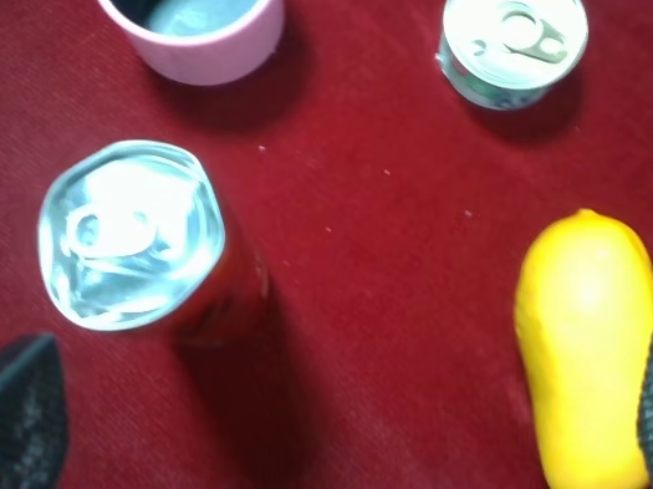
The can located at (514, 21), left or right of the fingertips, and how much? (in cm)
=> 8.5 cm to the right
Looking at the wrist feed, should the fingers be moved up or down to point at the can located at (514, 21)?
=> up
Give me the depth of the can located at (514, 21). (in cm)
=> ~35.9 cm
